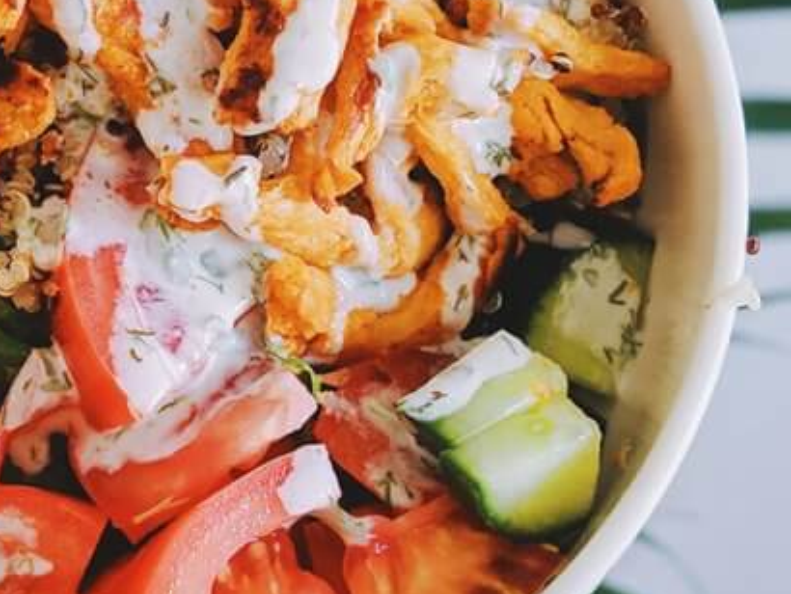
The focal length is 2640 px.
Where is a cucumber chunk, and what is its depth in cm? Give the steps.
Position in the image: (595, 313)
Opposite edges: (570, 377), (627, 238)
Apparent span = √((627 − 570)² + (377 − 238)²) = 150 px
True span ≈ 2.2 cm
Distance from the camera = focal length × true span ÷ apparent span = 2640 × 2.2 ÷ 150 = 38.7 cm
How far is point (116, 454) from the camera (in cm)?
37.0
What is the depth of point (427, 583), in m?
0.364
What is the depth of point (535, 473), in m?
0.363
